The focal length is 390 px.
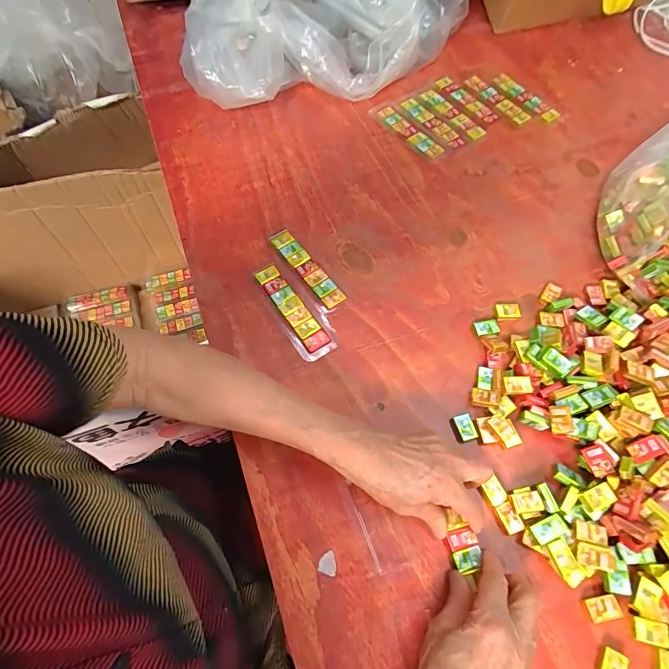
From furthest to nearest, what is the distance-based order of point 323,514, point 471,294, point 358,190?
point 358,190 > point 471,294 > point 323,514

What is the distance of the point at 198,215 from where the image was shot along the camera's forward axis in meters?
0.502

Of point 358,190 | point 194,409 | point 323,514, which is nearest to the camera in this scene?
point 194,409

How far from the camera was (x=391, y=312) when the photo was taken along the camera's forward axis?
0.448 meters

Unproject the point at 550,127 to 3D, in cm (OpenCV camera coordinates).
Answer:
(31.6, -30.2, 59.6)

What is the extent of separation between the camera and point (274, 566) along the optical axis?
33.0cm

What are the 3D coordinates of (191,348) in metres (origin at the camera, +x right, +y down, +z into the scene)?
(-0.120, 0.012, 0.324)

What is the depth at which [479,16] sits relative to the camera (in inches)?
28.65

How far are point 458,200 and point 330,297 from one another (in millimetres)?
230

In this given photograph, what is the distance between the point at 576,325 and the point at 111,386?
446 millimetres

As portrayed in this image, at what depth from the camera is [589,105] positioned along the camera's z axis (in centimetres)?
63.0

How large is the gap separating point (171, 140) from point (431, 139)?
1.217 feet

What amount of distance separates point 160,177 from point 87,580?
60.5cm

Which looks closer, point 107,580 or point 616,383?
point 107,580

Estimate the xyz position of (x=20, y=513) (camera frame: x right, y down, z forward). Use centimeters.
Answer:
(-16.9, 9.7, 20.2)

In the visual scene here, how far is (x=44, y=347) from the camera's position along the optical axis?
23.0 centimetres

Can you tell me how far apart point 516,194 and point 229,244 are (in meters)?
0.384

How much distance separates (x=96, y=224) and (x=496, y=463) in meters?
0.745

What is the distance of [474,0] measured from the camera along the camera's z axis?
0.708 meters

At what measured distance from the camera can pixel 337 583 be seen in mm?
325

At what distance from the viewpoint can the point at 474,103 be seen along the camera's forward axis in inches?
23.95

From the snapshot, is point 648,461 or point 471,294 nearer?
point 648,461

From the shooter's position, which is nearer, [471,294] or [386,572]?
[386,572]
